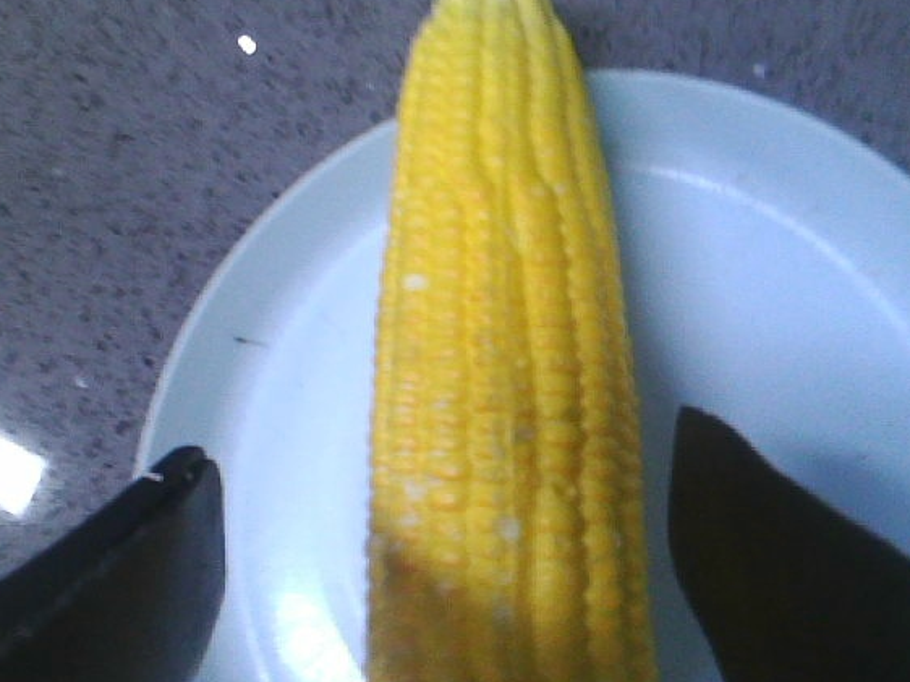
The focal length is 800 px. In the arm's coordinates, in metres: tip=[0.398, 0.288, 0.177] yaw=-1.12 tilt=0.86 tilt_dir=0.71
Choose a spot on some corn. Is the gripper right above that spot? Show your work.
Corn: at (507, 546)
Spot straight below the gripper: (477, 513)
Offset right in the image: about 0.004 m
Offset up in the image: about -0.005 m
Image right, in the arm's axes = (cos(yaw), sin(yaw)) = (cos(-1.12), sin(-1.12)) = (0.436, -0.900)
Image up, in the arm's axes = (-sin(yaw), cos(yaw)) = (0.900, 0.436)
Move = offset right * image right + offset up * image up = 0.004 * (0.436, -0.900) + (-0.005) * (0.900, 0.436) = (-0.003, -0.006) m
Target = tip + move = (0.398, 0.288) + (-0.003, -0.006) = (0.395, 0.282) m
Length of the move = sqrt((-0.003)^2 + (-0.006)^2) = 0.007 m
Lined up (within 0.02 m)? 0.007 < 0.02, so yes
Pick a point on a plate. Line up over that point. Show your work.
Plate: at (790, 268)
Spot straight below the gripper: (477, 513)
Offset right in the image: about 0.060 m
Offset up in the image: about 0.054 m
Image right, in the arm's axes = (cos(yaw), sin(yaw)) = (cos(-1.12), sin(-1.12)) = (0.436, -0.900)
Image up, in the arm's axes = (-sin(yaw), cos(yaw)) = (0.900, 0.436)
Move = offset right * image right + offset up * image up = 0.060 * (0.436, -0.900) + 0.054 * (0.900, 0.436) = (0.075, -0.030) m
Target = tip + move = (0.398, 0.288) + (0.075, -0.030) = (0.473, 0.258) m
Length of the move = sqrt(0.075^2 + (-0.030)^2) = 0.081 m
Already lined up (within 0.02 m)? 0.081 >= 0.02, so no
